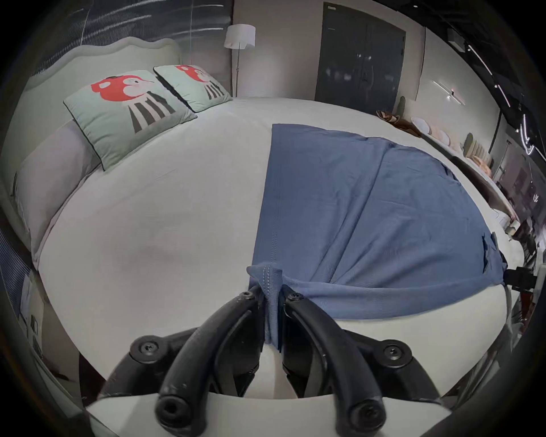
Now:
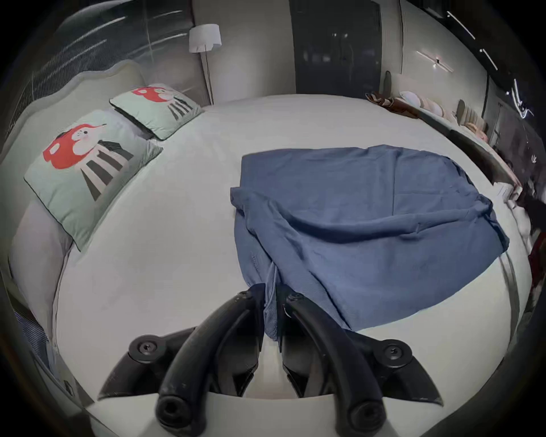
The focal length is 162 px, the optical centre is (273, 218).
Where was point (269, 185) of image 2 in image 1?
[293, 138]
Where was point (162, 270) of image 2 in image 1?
[203, 169]
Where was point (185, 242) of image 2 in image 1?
[227, 156]
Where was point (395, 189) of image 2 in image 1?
[384, 156]
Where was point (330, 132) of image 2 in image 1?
[340, 125]
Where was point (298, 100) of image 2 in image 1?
[315, 104]
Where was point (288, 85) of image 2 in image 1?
[308, 94]
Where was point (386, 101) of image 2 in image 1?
[393, 118]
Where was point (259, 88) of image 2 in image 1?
[281, 92]
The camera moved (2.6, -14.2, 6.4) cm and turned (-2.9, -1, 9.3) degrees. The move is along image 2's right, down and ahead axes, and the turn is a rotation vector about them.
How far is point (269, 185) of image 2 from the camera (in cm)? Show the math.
Same point in image 1: (293, 138)
Lens distortion: too large to triangulate
Depth by eye ≈ 24.7 cm
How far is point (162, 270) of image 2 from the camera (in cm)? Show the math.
Same point in image 1: (203, 169)
Lens distortion: too large to triangulate
Depth by eye ≈ 17.5 cm
